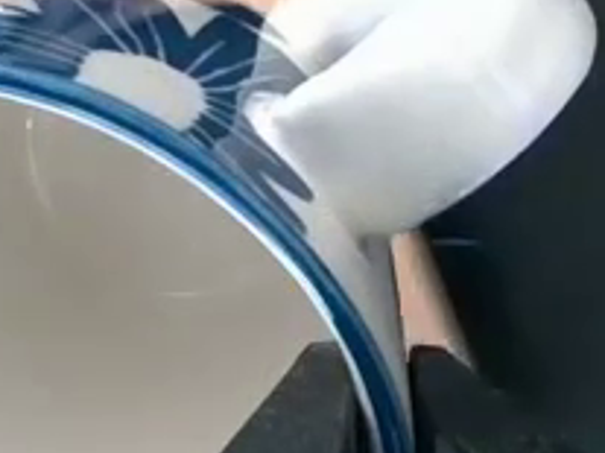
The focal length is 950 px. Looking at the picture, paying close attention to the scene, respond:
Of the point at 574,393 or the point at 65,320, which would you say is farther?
the point at 574,393

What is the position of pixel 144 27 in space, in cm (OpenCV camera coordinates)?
(-1.8, -2.2, 10.6)

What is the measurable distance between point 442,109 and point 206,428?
61 mm

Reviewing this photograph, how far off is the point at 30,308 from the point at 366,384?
0.232 ft

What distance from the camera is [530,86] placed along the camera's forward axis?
106 millimetres

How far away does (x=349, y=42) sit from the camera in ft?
0.379

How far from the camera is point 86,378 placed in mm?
144

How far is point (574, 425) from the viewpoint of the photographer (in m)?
0.311

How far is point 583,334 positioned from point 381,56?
0.719 ft

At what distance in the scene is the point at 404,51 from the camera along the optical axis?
0.104 metres

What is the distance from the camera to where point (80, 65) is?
9.1 centimetres

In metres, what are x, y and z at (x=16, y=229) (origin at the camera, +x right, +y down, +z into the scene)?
(-0.042, 0.000, 0.138)

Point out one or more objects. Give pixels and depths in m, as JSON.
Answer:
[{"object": "white handle", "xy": [442, 54], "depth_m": 0.104}]

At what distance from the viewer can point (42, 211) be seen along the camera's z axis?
0.139 metres

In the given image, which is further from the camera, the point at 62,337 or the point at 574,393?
the point at 574,393

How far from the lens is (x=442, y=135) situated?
0.344ft

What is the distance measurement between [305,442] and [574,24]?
59 millimetres
